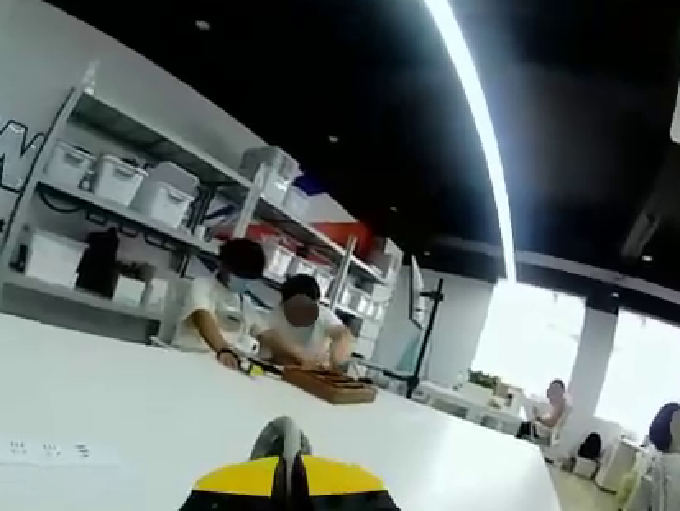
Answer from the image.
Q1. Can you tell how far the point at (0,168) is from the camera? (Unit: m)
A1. 1.38 m.

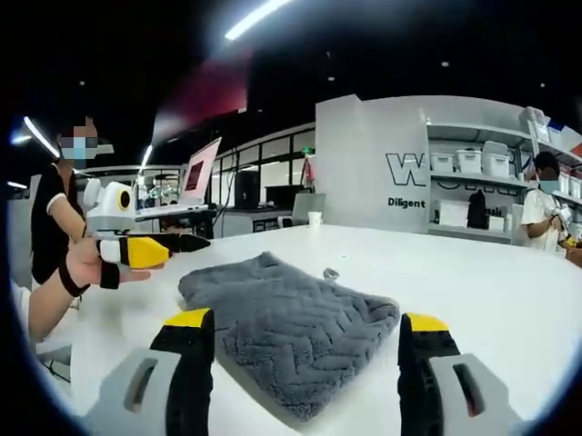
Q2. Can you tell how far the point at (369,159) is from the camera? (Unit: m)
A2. 2.51 m.

